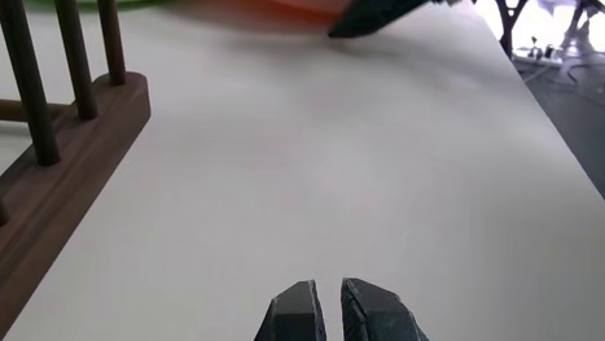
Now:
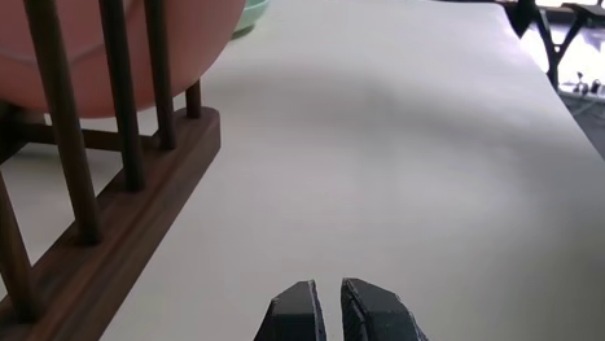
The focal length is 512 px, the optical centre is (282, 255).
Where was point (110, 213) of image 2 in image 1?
[18, 190]
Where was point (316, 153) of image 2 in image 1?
[255, 120]
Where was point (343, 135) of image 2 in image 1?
[284, 101]
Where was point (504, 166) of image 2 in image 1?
[450, 129]
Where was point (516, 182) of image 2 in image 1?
[462, 145]
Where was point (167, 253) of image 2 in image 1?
[88, 233]
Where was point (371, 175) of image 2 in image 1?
[311, 142]
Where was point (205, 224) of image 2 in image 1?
[131, 200]
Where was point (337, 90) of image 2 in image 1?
[279, 53]
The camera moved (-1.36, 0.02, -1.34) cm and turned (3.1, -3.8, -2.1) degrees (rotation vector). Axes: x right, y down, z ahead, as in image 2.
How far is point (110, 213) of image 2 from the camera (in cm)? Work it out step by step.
Match in image 1: (18, 190)
Lens distortion: small
Without the rotation = (18, 190) rotated by (-3.1, 3.8, 2.1) degrees = (63, 211)
Parallax in x = 63 − 110 = -47 px
Pixels from centre = 63 − 282 = -219 px
Depth = (focal length × move right − pixels from centre × move ahead) ÷ parallax = (512 × (-1.36) − (-219) × (-1.34)) ÷ (-47) = (-696.32 − 293.46) ÷ (-47) = -989.78 ÷ (-47) = 21.1 cm
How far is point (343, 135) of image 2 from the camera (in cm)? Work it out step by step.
Match in image 1: (284, 101)
Lens distortion: small
Without the rotation = (284, 101) rotated by (-3.1, 3.8, 2.1) degrees = (323, 131)
Parallax in x = 323 − 343 = -20 px
Pixels from centre = 323 − 282 = 41 px
Depth = (focal length × move right − pixels from centre × move ahead) ÷ parallax = (512 × (-1.36) − 41 × (-1.34)) ÷ (-20) = (-696.32 − (-54.94)) ÷ (-20) = -641.38 ÷ (-20) = 32.1 cm
